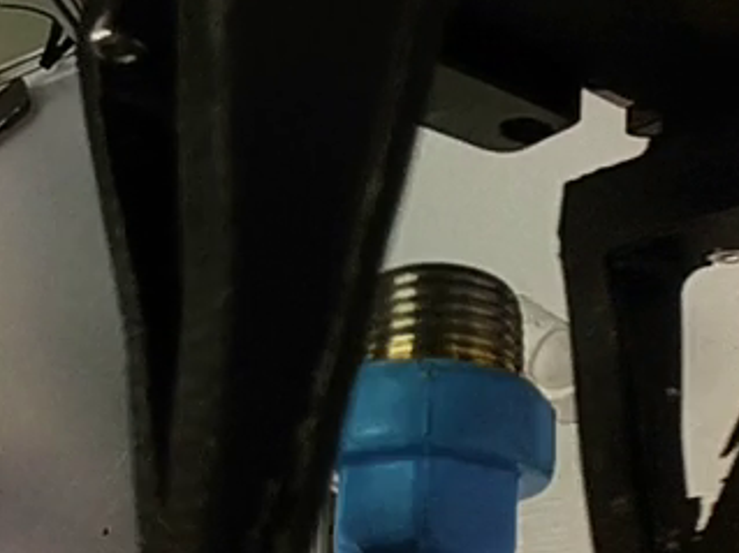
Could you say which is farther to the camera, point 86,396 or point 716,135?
point 86,396

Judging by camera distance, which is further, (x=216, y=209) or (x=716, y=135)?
(x=716, y=135)

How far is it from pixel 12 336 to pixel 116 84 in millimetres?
556

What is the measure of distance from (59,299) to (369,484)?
55.5cm

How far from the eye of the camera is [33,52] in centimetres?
83.5

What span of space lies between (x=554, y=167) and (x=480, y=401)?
423 mm

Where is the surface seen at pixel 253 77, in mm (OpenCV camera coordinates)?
(-7, -12, 48)

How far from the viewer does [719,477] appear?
337 millimetres

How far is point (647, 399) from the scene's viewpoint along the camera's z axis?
11.0cm

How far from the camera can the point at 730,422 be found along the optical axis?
13.73 inches

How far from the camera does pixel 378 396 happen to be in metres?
0.08

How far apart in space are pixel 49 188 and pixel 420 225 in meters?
0.37

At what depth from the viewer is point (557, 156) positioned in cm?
48.3

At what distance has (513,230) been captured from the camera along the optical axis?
0.47 m

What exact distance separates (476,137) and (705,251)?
3.9cm

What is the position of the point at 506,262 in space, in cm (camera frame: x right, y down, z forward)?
(7.8, -0.8, 45.4)

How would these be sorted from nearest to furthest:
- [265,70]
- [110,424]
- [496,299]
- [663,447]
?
[265,70], [496,299], [663,447], [110,424]

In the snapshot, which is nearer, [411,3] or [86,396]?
[411,3]

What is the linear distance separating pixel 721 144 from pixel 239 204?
0.266ft

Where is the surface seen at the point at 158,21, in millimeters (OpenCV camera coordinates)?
(-23, -27, 81)

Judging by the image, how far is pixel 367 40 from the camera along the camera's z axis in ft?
0.17

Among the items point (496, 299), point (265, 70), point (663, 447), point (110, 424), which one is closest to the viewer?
point (265, 70)

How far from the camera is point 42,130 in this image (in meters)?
0.74
